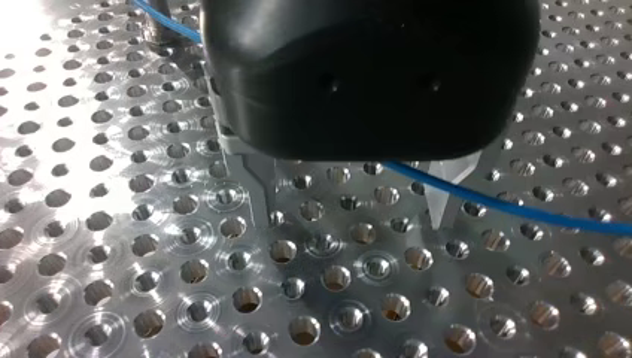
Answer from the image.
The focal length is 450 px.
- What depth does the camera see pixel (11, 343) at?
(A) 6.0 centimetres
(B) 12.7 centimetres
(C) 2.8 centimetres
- B
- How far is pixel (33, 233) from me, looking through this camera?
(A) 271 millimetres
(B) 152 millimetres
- B
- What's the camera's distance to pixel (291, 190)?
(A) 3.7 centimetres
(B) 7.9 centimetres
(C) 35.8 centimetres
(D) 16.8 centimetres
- D
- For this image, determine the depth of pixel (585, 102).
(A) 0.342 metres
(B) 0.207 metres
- B
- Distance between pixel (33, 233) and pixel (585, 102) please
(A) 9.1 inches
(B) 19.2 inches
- A
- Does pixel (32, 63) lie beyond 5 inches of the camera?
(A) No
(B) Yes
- B
